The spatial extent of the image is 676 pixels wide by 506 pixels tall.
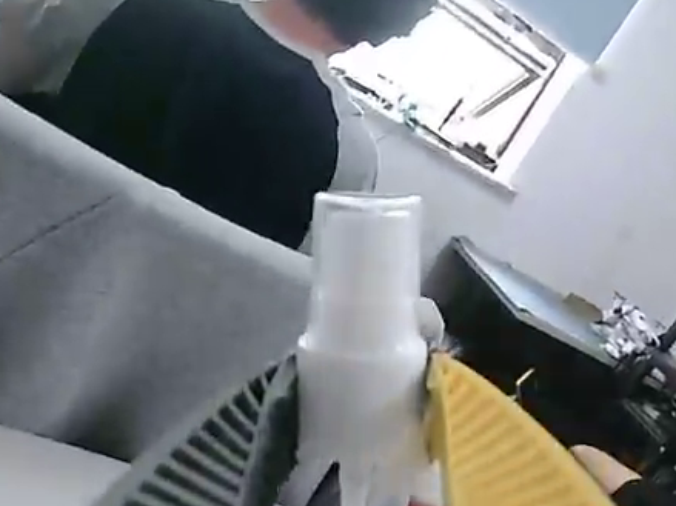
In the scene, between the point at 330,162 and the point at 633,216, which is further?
the point at 633,216

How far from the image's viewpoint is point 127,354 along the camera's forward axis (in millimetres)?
476

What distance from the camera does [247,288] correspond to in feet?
1.550

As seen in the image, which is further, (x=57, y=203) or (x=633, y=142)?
(x=633, y=142)

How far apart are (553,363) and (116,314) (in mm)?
1669

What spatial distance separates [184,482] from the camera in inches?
3.61

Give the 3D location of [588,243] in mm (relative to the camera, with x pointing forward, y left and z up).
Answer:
(2309, -849, 31)

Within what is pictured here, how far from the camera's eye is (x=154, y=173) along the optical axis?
0.723 m

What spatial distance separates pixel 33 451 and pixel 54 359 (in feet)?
0.215

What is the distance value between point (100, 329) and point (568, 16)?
1.920m

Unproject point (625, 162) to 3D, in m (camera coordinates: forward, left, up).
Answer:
(2.234, -0.949, 0.299)

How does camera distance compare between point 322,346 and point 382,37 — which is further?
point 382,37

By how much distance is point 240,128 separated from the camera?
727 mm

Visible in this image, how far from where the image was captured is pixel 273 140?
73.3 centimetres

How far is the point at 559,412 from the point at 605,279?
0.621 metres

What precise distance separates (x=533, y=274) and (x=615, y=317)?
308mm

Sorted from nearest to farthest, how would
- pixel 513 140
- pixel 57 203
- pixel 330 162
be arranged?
1. pixel 57 203
2. pixel 330 162
3. pixel 513 140

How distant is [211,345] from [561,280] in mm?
2039

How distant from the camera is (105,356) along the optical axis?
1.552 feet

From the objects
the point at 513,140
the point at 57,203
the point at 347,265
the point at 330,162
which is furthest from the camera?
the point at 513,140

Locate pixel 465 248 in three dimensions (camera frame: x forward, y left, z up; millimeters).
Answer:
(2128, -395, 14)

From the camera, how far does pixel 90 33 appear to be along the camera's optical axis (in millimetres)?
706

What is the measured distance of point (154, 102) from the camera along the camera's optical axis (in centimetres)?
70.9
